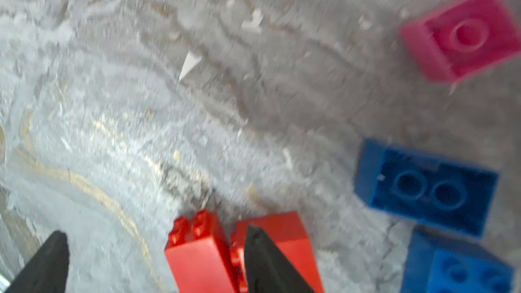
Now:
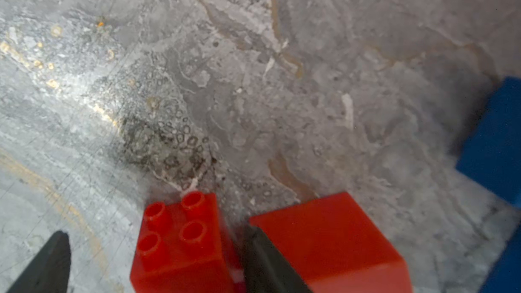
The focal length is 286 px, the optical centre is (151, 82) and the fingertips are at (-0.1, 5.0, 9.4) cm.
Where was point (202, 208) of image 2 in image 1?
[206, 217]
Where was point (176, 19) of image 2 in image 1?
[187, 109]
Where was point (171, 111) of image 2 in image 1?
[187, 159]
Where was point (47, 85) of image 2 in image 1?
[120, 145]
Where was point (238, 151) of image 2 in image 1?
[227, 184]
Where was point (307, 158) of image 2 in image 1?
[269, 188]
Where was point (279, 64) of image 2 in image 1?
[244, 132]
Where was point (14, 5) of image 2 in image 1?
[104, 103]
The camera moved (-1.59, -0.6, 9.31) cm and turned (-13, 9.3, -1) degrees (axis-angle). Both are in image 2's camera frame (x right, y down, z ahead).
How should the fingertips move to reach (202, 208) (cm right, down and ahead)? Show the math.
In image 1: (206, 217)
Lens distortion: small, but non-square pixels can throw off triangulation
Depth ≈ 10.5 cm
Right of the camera ≈ 1.9 cm
Down from the camera ≈ 4.4 cm
From the fingertips = (right, down, depth) - fingertips = (1.9, 4.4, 10.5) - (-0.1, 5.0, 9.4) = (2.0, -0.6, 1.1) cm
Between the fingers? maybe
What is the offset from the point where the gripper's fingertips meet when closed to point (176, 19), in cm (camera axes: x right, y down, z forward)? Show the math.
In image 1: (187, 109)
Lens distortion: small
Without the rotation = (187, 109) rotated by (13, -9.3, 1) degrees = (140, 44)
Shift in x = 140 - 176 = -36 px
Pixels from centre = 140 - 151 = -11 px
Depth = (focal length × move right - pixels from centre × move ahead) / shift = (286 × (-1.59) - (-11) × 9.31) / (-36) = (-454.74 - (-102.41)) / (-36) = -352.33 / (-36) = 9.8 cm
Right of the camera ≈ 0.9 cm
Down from the camera ≈ -2.0 cm
From the fingertips = (right, down, depth) - fingertips = (0.9, -2.0, 9.8) - (-0.1, 5.0, 9.4) = (1.0, -7.0, 0.4) cm
Between the fingers? no
